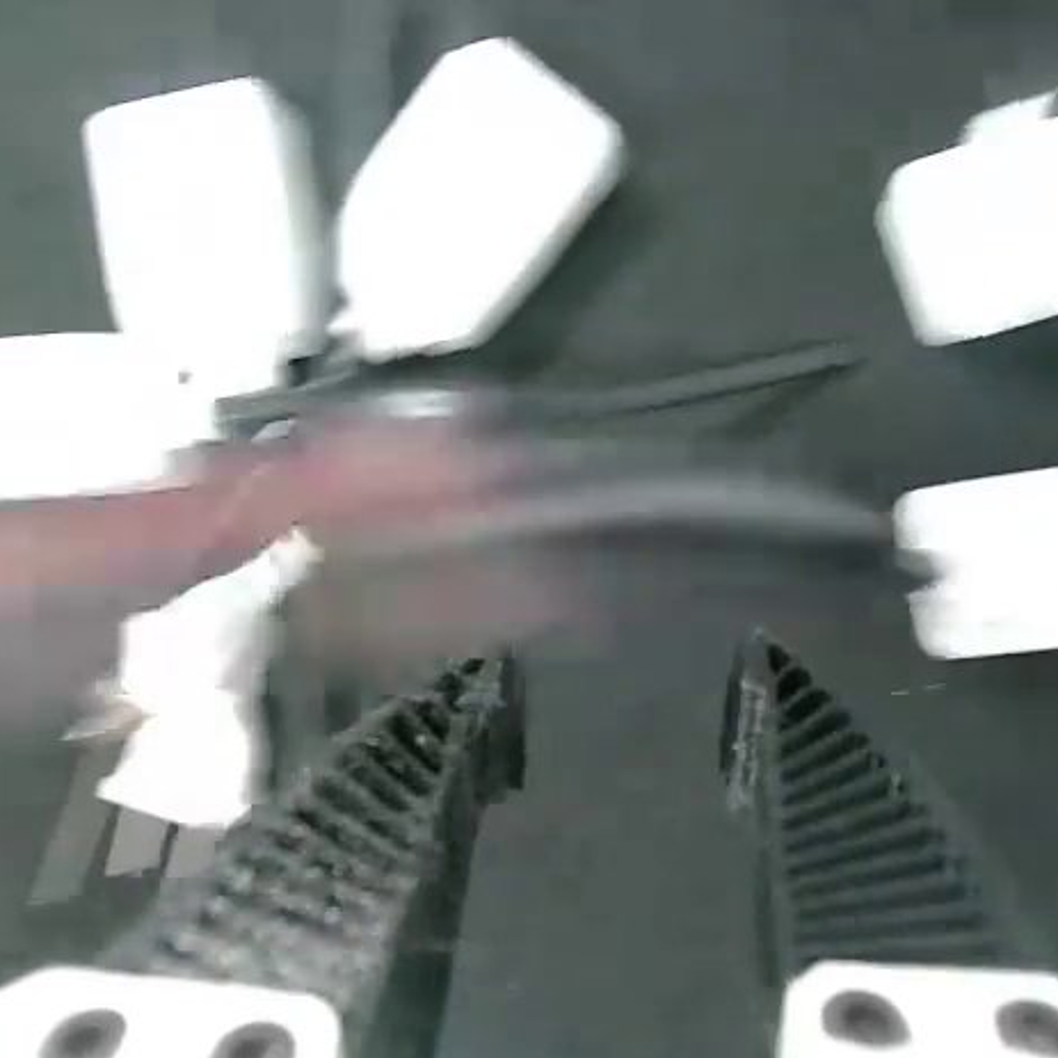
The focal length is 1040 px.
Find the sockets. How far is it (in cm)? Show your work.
Position in the image: (469, 186)
Edge pixels: (374, 149), (542, 279)
Apparent span = sqrt((542 - 374)**2 + (279 - 149)**2) = 212 px
Actual span ~ 3.7 cm
Distance = focal length * actual span / apparent span = 1040 * 3.7 / 212 = 18.2 cm
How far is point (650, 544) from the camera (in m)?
0.194
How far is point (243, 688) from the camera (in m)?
0.200
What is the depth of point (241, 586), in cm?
20.3
